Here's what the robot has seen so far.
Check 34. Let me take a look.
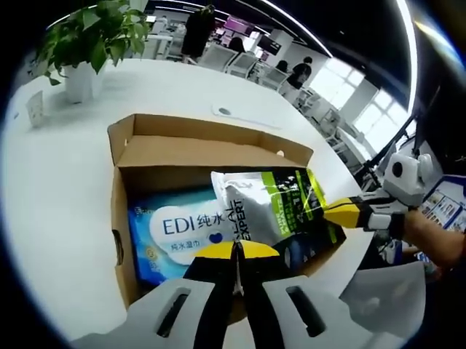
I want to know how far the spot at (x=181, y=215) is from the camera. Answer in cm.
16.7 centimeters.
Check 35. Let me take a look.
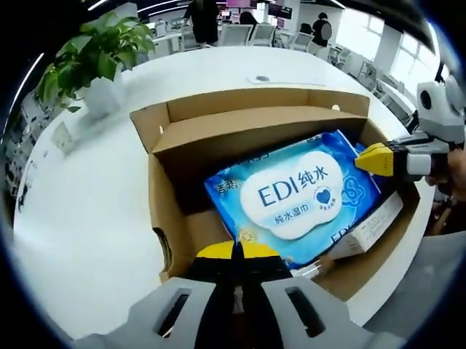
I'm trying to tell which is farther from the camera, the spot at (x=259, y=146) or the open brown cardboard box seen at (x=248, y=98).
The farther one is the open brown cardboard box seen at (x=248, y=98).
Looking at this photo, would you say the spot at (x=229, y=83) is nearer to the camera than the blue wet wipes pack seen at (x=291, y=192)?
No.
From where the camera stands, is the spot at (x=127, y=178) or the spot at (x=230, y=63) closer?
It's the spot at (x=127, y=178).
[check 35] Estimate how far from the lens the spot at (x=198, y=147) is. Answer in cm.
Around 12.3 centimeters.
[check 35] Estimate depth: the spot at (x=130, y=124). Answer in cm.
Its depth is about 26.7 centimeters.
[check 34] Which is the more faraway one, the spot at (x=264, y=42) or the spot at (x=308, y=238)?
The spot at (x=264, y=42) is deeper.
